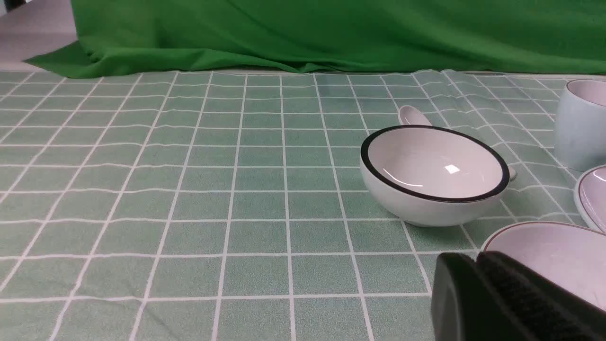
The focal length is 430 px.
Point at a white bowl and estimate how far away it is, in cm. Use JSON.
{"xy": [433, 175], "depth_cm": 36.6}
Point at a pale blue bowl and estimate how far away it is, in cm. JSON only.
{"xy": [554, 251], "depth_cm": 29.8}
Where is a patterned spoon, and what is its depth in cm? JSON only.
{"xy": [412, 115], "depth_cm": 48.6}
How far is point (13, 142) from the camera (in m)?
0.430
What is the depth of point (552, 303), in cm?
9.2
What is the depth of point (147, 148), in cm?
43.0
